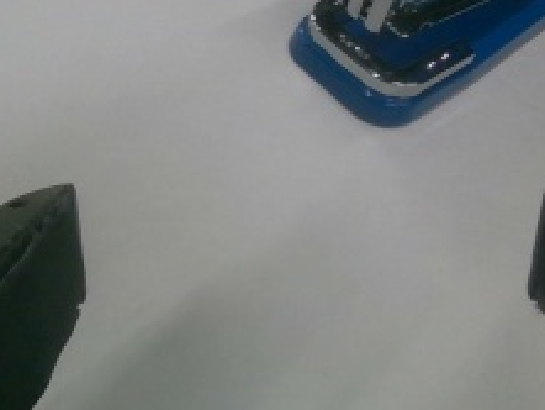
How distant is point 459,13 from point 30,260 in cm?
18.2

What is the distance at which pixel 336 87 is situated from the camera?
0.194m

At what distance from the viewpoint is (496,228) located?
17.6 cm

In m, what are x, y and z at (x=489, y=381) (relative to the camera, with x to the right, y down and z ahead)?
(0.058, 0.047, 0.146)

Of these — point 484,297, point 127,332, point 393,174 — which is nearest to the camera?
point 127,332

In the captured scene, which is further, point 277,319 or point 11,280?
point 277,319

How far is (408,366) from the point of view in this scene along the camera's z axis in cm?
14.5

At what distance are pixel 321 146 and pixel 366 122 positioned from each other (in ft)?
0.073

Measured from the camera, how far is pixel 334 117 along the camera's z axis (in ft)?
0.629

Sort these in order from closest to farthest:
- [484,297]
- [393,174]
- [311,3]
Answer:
1. [484,297]
2. [393,174]
3. [311,3]

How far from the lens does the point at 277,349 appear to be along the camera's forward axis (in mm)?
141

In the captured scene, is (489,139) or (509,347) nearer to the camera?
(509,347)

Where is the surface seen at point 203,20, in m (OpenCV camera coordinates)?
(-0.028, -0.073, 0.209)

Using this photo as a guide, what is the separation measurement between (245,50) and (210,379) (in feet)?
0.406

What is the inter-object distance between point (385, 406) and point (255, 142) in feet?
0.292

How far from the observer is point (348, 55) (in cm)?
18.8

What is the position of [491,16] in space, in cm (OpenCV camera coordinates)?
(9.0, -7.8, 21.9)

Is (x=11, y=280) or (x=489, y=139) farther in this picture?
(x=489, y=139)

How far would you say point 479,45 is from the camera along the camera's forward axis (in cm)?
21.1

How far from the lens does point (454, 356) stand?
149 millimetres

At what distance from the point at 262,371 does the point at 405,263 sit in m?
0.055

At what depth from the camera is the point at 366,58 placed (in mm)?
187

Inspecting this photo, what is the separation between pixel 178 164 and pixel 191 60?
4.9 cm
